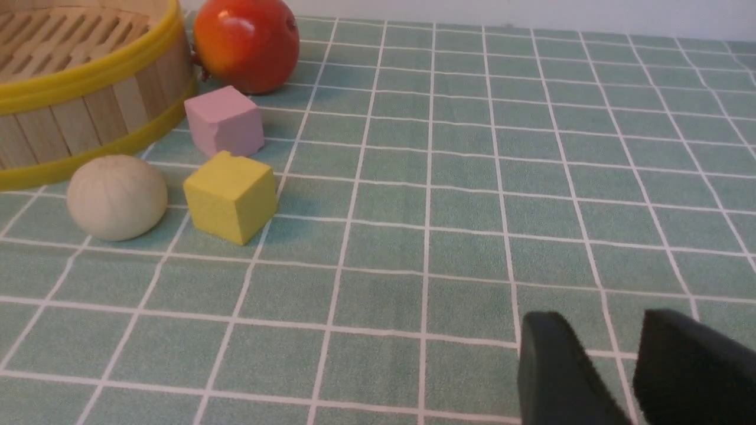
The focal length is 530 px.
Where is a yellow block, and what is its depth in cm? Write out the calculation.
Position in the image: (231, 196)
Endpoints: (186, 179), (274, 213)
Size in the image = sqrt((274 - 186)**2 + (213 - 179)**2) = 94 px
Actual size ~ 5.4 cm
Depth = focal length * actual size / size in the image = 530 * 5.4 / 94 = 30.4 cm
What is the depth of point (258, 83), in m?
0.402
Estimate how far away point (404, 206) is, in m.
0.339
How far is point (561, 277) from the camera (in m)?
0.302
